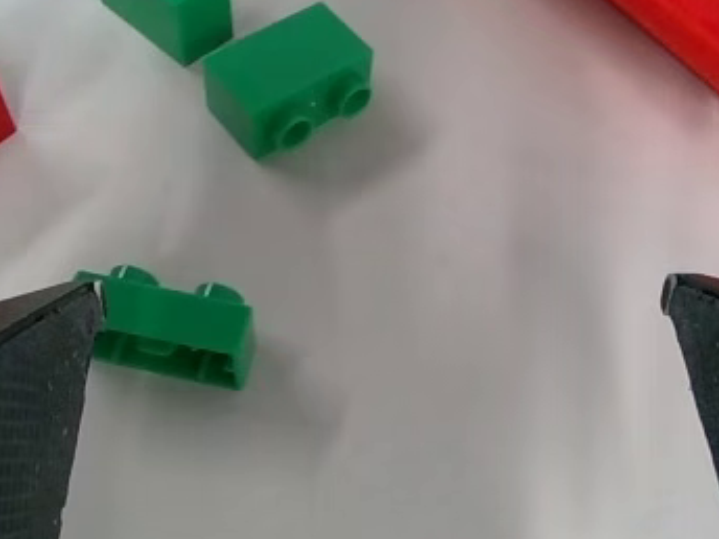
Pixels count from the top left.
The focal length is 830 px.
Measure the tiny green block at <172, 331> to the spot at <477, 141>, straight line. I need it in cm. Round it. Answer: 8 cm
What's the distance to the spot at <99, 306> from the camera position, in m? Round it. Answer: 0.10 m
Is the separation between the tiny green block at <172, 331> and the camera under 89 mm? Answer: no
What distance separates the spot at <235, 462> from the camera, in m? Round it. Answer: 0.15 m
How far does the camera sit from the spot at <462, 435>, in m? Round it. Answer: 0.15 m
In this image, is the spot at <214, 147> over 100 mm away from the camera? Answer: yes
